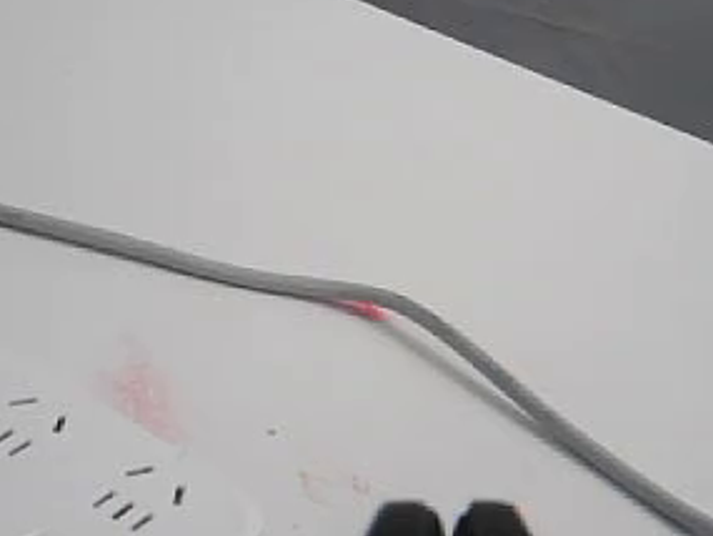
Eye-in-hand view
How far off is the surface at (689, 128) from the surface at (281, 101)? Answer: Looks like 71.4 centimetres.
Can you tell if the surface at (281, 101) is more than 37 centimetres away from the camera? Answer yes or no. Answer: Yes.
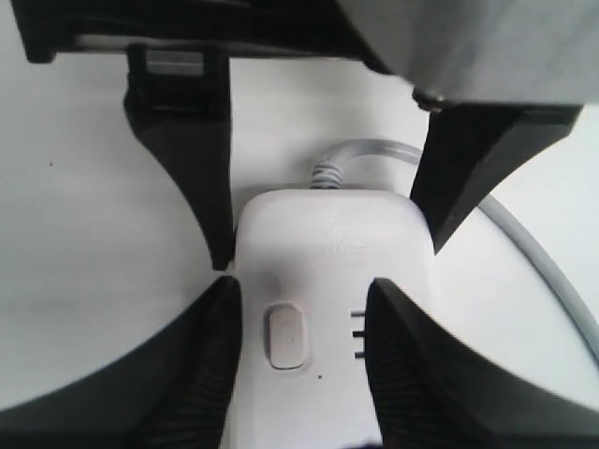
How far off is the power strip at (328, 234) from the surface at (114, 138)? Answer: Looks like 9.7 centimetres.
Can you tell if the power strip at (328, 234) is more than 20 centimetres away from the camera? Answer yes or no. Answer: No.
